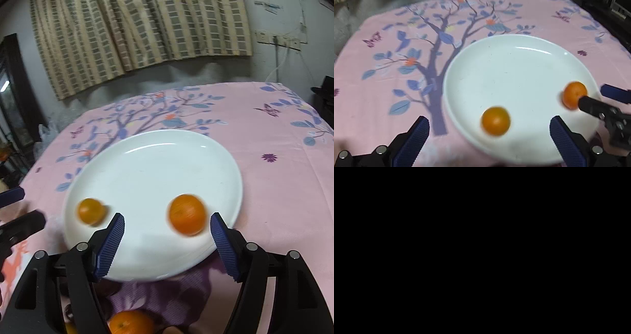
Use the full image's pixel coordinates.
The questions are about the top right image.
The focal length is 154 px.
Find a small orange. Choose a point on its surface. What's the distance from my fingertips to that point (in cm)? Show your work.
Where the fingertips would meet: at (488, 116), depth ≈ 13.1 cm
Small orange: at (495, 120), depth ≈ 18.3 cm
Forward = object depth - fingertip depth = 18.3 - 13.1 = 5.2 cm
Right of the fingertips ≈ 0.9 cm
Down from the fingertips ≈ 2.0 cm
Distance = √(forward² + right² + down²) = √(5.2² + 0.9² + 2.0²) = 5.6 cm
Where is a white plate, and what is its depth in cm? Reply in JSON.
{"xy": [516, 66], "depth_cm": 28.9}
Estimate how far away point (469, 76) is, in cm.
26.2
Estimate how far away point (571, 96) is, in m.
0.208
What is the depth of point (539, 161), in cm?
14.5
